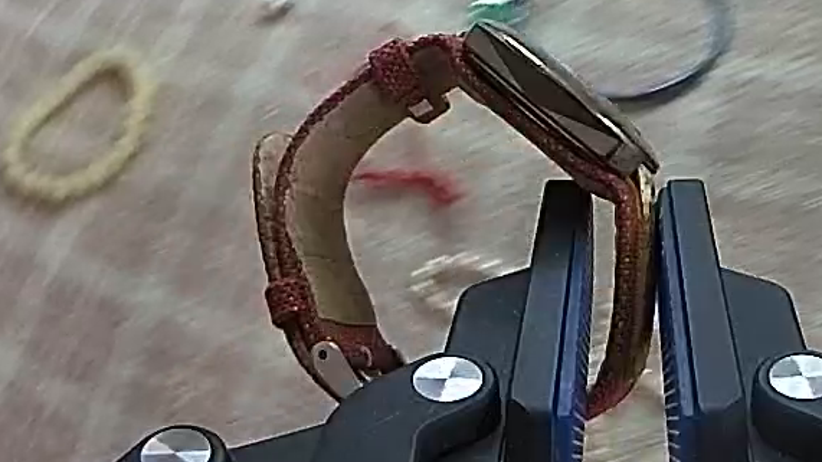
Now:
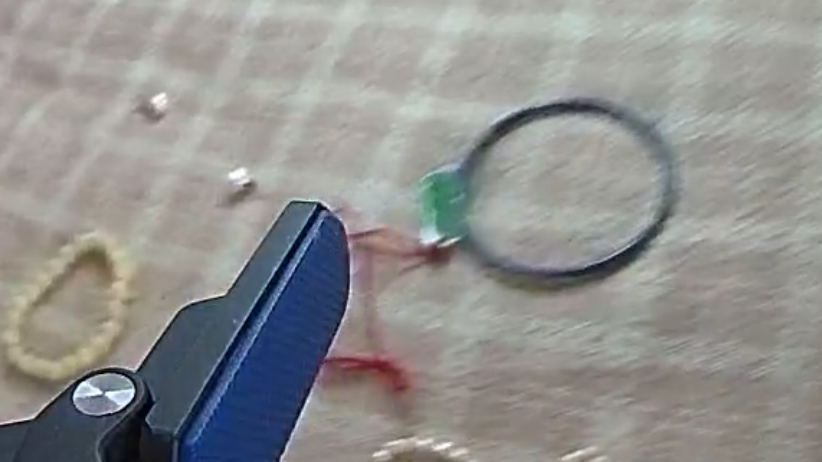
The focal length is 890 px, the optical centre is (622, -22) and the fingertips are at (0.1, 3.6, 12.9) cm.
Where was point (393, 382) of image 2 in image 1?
[436, 199]
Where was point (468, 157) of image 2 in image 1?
out of view
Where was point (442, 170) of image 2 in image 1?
out of view
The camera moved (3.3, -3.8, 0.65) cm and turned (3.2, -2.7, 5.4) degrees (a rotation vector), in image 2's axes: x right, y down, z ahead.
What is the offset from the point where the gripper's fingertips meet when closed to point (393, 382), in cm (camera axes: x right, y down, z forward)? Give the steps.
In image 1: (436, 199)
Lens distortion: too large to triangulate
Depth by eye ≈ 23.6 cm
Right of the camera ≈ -6.7 cm
Down from the camera ≈ 11.9 cm
Offset = (right, down, depth) - fingertips = (-6.7, 11.9, 23.6) - (0.1, 3.6, 12.9) = (-6.8, 8.3, 10.7) cm
Would closing now pinch that exact spot? no
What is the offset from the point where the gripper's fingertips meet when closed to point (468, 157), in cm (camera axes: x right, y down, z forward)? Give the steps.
In image 1: out of view, so can't triangulate
Depth by eye ≈ 28.9 cm
Right of the camera ≈ -5.1 cm
Down from the camera ≈ 6.0 cm
Offset = (right, down, depth) - fingertips = (-5.1, 6.0, 28.9) - (0.1, 3.6, 12.9) = (-5.2, 2.4, 16.0) cm
Would closing now pinch that exact spot? no
